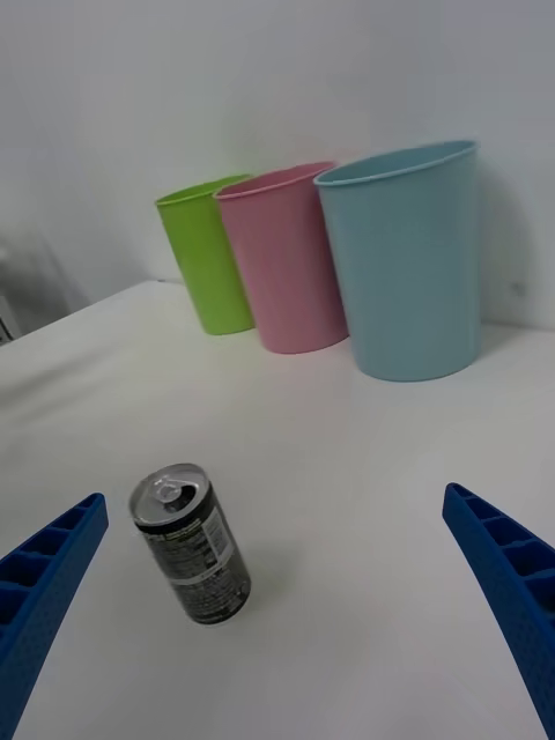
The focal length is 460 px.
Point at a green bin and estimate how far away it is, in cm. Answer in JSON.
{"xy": [208, 249], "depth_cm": 68.7}
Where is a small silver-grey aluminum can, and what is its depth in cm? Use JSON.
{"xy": [191, 544], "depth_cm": 27.4}
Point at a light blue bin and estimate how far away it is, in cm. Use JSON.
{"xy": [409, 267], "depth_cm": 44.3}
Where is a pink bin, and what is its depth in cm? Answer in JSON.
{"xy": [283, 260], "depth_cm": 57.3}
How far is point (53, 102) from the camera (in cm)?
105.8
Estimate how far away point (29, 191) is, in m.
1.458
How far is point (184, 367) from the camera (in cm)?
68.8
